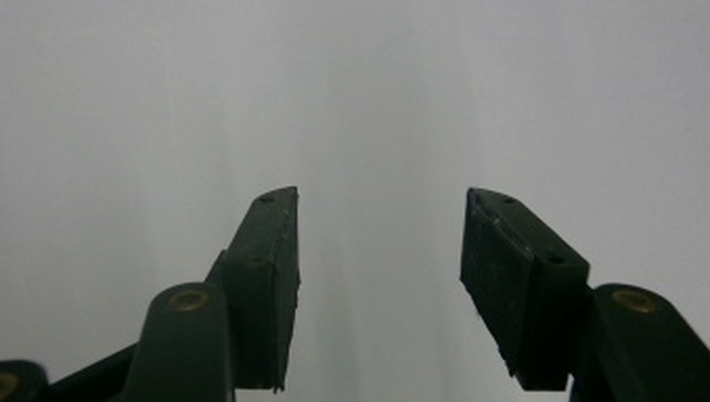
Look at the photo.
Question: Which lies at a shorter distance from the camera: the point at (135, 80) or the point at (553, 321)?
Answer: point at (553, 321)

Question: Which one's nearer, the point at (579, 40) or the point at (566, 262)?
Answer: point at (566, 262)

Question: Find the distance between the point at (365, 214) and the camera. [metres]
Answer: 0.204

Question: From where this photo was taken, how far away is the point at (327, 174) (metres)?
Answer: 0.200

Question: Give the depth of the point at (623, 86) relative to the camera. [metres]
Answer: 0.255

